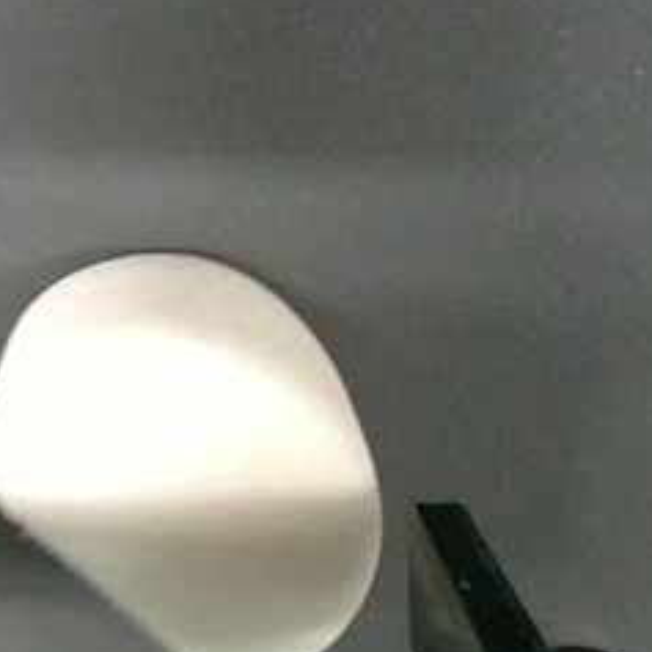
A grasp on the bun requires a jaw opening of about 65 millimeters.
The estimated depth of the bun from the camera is 152 millimeters.
